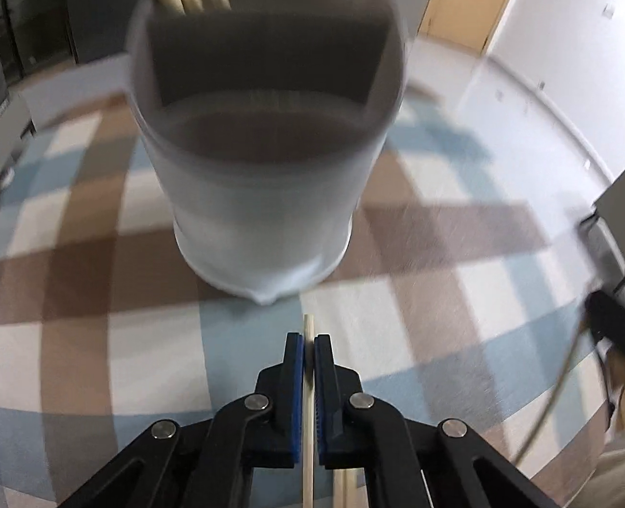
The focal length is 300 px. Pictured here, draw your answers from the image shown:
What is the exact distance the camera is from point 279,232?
0.128 m

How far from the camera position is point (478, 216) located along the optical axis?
26.3 cm

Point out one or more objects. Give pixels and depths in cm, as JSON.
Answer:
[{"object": "tabletop", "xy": [66, 280], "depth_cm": 16.3}]

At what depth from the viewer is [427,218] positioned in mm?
245

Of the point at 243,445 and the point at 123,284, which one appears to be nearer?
the point at 243,445

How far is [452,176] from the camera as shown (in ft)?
0.938

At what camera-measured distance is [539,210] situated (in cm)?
30.2

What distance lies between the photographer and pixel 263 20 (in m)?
0.097

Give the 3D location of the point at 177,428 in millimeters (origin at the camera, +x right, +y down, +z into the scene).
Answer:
(-35, 44, 61)

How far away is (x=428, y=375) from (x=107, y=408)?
0.679 ft

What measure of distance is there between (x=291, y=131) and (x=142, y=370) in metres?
0.154

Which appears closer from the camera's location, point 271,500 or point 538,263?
point 271,500

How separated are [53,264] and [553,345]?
1.442 feet

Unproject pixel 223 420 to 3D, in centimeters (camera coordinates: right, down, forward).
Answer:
(-2.3, 4.3, 6.7)

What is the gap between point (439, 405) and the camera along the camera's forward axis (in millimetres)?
165

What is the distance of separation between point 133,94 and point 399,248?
20.0cm

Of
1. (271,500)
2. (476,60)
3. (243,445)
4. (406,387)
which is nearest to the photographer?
(243,445)

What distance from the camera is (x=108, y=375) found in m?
0.140
